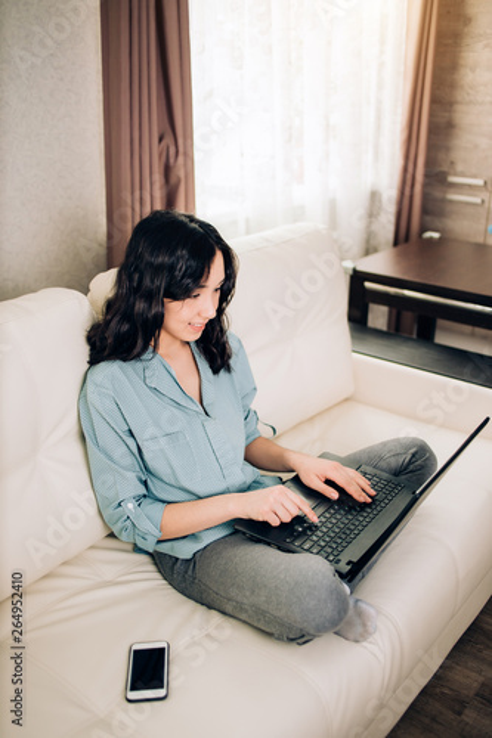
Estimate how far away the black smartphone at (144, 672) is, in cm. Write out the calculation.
Edges: (147, 642), (147, 701)
Physical span across the view ≈ 9.5 cm
Span in pixels = 701 - 642 = 59 px
Focal length ≈ 690 px
Distance from the camera = focal length * physical span / span in pixels = 690 * 9.5 / 59 = 111.1 cm
